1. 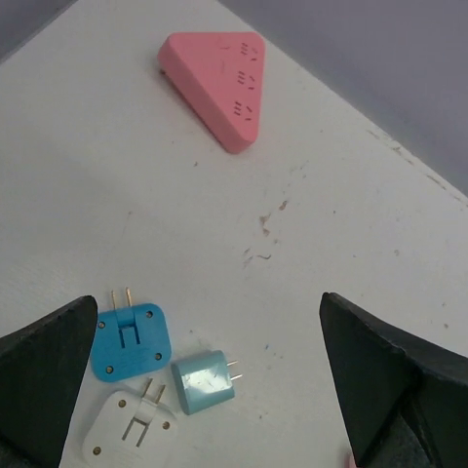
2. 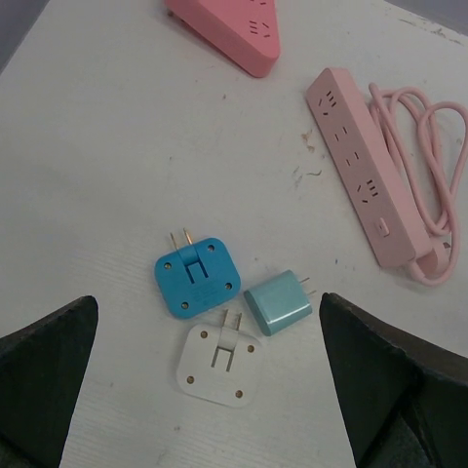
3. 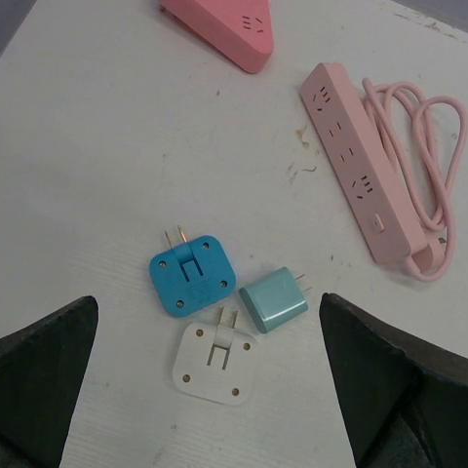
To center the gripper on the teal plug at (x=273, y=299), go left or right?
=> Right.
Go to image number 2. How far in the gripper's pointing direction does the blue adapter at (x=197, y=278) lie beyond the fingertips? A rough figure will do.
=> ~104 mm.
